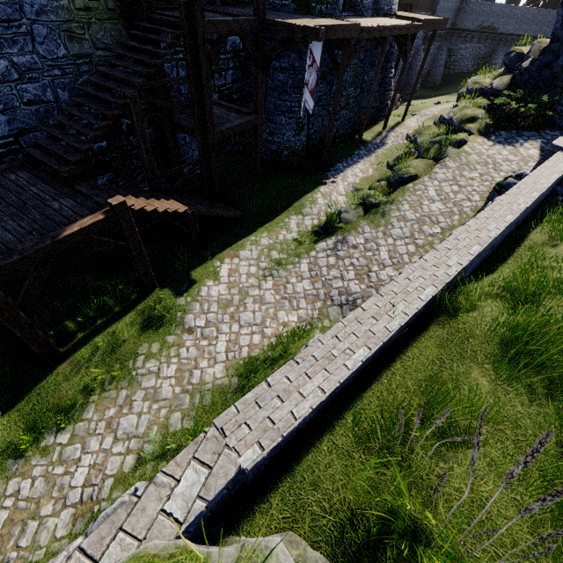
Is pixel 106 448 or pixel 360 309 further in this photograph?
pixel 106 448

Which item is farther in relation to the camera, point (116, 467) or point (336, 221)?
point (336, 221)

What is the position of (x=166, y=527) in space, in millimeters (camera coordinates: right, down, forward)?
(-810, 1735, 1986)

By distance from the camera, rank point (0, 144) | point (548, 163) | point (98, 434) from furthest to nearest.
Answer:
point (0, 144) → point (548, 163) → point (98, 434)

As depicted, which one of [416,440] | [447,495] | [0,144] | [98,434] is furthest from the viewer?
[0,144]

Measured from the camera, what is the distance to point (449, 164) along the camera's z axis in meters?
12.4

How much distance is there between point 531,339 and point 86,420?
8.44m

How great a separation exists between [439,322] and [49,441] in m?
8.28

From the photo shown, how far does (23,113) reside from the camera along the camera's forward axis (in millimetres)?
8547

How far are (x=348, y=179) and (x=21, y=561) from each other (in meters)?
16.3

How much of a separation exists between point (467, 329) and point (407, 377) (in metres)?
1.10

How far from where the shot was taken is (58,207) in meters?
6.67

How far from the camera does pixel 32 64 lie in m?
8.24

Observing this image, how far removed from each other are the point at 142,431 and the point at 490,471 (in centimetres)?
658

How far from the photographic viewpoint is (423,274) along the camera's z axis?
3990mm

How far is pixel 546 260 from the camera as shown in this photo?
206 inches

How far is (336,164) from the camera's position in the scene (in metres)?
16.0

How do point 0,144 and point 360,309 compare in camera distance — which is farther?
point 0,144

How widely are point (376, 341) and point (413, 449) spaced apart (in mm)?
1052

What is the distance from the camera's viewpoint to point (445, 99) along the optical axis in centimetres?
3228

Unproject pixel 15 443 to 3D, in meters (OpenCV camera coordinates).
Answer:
(-5.79, 3.53, 6.13)

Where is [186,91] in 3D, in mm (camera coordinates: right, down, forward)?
(-4254, -8568, 12664)

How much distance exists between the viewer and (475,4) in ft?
112
